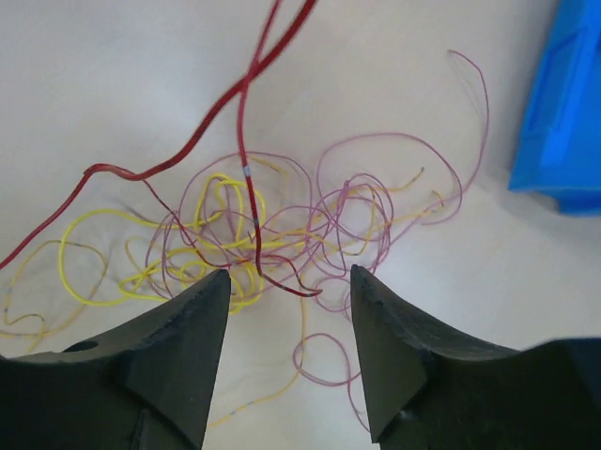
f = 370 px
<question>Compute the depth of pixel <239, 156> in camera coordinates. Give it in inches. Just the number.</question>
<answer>11.1</answer>
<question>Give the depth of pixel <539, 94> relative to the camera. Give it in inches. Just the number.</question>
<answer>10.6</answer>
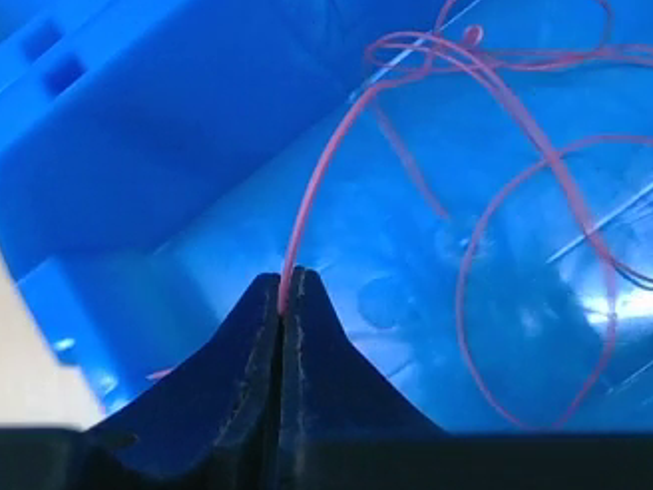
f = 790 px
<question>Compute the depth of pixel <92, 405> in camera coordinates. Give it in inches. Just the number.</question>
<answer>11.2</answer>
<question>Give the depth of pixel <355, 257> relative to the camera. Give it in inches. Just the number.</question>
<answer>10.4</answer>
